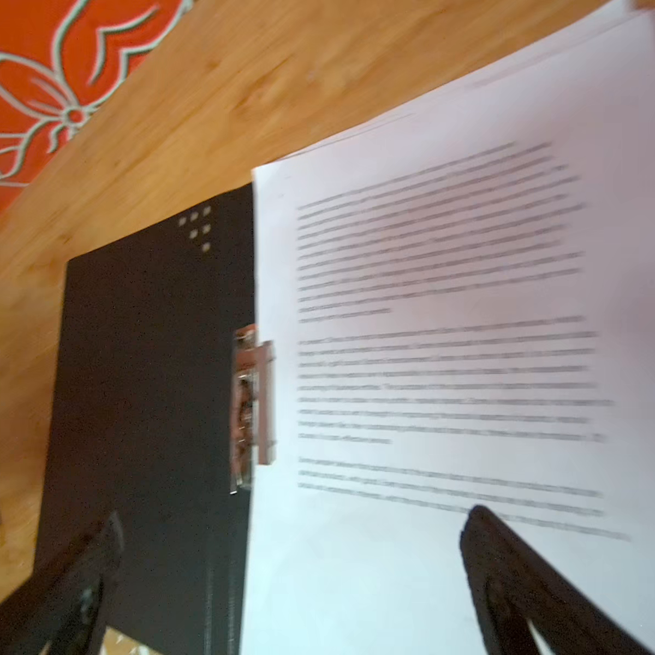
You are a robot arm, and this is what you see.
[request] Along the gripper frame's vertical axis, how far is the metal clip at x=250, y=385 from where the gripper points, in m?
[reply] 0.061 m down
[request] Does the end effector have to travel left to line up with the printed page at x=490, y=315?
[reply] No
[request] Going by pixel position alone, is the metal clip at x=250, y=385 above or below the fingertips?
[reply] Above
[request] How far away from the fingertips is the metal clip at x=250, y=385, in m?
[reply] Roughly 0.152 m
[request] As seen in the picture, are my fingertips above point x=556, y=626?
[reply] Yes
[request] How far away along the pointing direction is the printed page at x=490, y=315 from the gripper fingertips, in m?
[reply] Roughly 0.093 m
